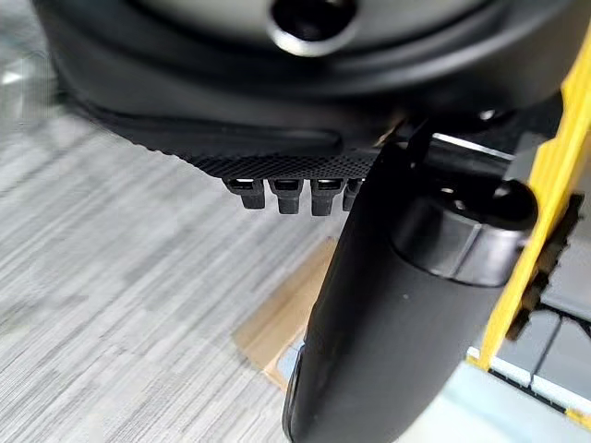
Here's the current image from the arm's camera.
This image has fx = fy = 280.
The range from the camera to the point at column 268, row 164 is 9.3 cm.
The point at column 270, row 47 appears at a camera distance of 4.2 cm.
Measured point to point, the point at column 381, row 249 and the point at column 268, row 164 are 5.1 cm apart.
Between the point at column 337, row 338 and the point at column 525, row 58, the object deeper in the scene is the point at column 337, row 338.
From where the picture was taken, the point at column 440, row 80 is about 4.4 cm away.
